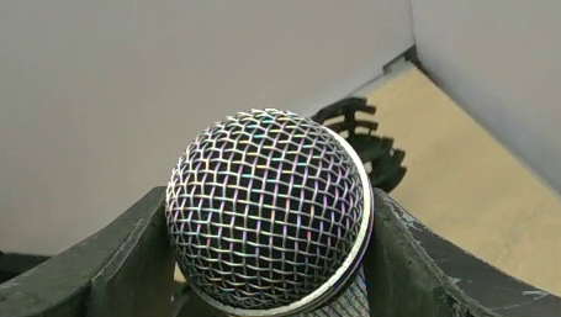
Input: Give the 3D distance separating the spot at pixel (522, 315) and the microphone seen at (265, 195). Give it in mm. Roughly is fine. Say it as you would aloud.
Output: Sixty-two millimetres.
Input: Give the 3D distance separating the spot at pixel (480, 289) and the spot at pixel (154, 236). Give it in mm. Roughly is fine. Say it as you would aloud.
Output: Sixty-six millimetres.
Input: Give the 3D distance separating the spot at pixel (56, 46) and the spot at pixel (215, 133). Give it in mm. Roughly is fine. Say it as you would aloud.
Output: Five hundred eight millimetres.
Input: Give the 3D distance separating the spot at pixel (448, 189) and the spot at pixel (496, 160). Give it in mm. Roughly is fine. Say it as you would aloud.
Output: Sixty-seven millimetres.
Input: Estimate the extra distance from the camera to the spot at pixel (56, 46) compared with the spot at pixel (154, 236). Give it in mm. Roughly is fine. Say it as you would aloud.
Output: Four hundred fifty-six millimetres.
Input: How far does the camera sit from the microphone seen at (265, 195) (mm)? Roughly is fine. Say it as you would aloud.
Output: One hundred eighteen millimetres.
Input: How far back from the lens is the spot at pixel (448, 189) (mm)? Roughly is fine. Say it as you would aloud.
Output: Six hundred forty-three millimetres.
